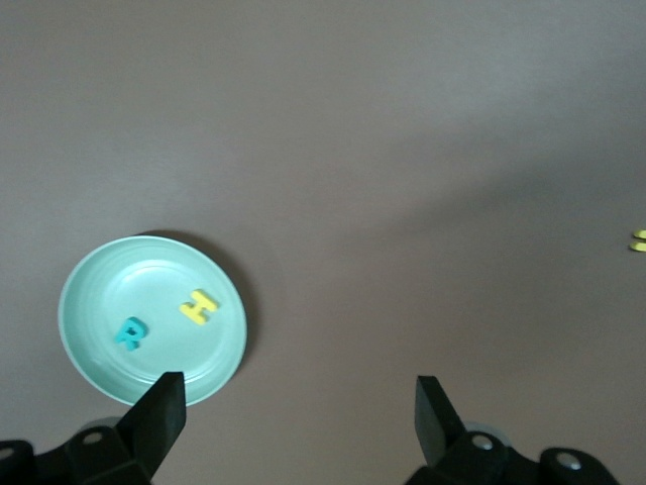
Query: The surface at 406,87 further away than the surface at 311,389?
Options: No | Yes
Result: No
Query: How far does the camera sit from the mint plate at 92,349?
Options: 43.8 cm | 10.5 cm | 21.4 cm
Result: 43.8 cm
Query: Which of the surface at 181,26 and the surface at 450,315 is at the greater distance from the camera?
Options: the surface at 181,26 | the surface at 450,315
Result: the surface at 450,315
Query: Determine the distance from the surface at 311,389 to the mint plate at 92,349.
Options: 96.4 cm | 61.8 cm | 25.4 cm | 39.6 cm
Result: 25.4 cm
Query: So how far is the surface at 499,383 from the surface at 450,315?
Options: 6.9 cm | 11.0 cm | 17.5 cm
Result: 11.0 cm
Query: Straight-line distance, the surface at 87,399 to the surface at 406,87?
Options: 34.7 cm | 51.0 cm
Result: 51.0 cm
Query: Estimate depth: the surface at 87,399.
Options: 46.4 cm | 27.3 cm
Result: 46.4 cm
